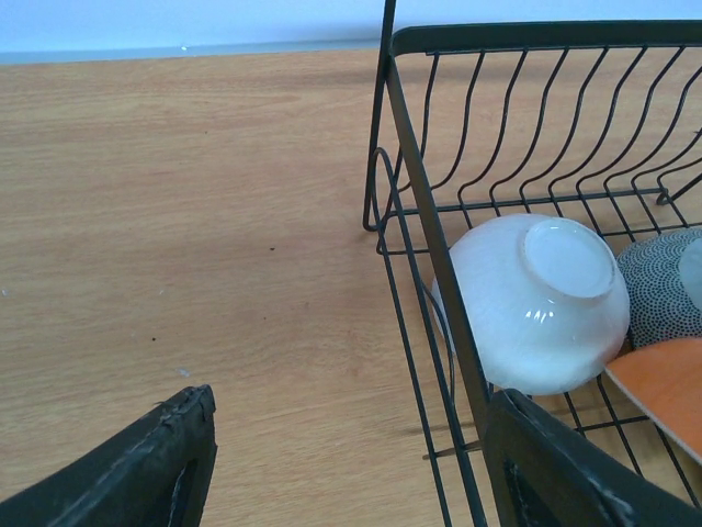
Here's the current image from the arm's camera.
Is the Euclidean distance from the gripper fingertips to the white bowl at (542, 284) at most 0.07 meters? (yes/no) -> No
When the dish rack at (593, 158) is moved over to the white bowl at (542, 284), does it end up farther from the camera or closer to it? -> Closer
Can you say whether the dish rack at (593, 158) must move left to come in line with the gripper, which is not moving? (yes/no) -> Yes
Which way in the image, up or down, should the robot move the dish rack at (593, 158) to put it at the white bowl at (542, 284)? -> Down
